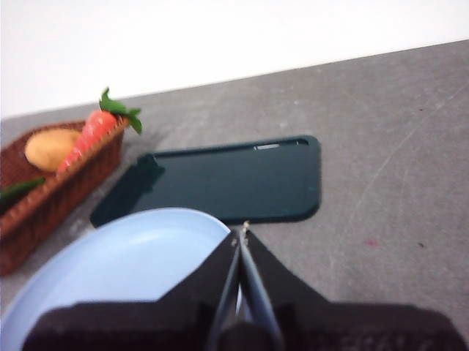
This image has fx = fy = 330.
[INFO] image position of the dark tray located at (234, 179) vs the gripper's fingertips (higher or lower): higher
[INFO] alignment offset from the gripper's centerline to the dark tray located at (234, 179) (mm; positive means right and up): (-7, -78)
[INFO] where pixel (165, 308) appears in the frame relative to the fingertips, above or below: below
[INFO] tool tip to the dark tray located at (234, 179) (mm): 276
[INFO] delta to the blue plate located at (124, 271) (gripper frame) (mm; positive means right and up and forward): (-110, -127, 155)
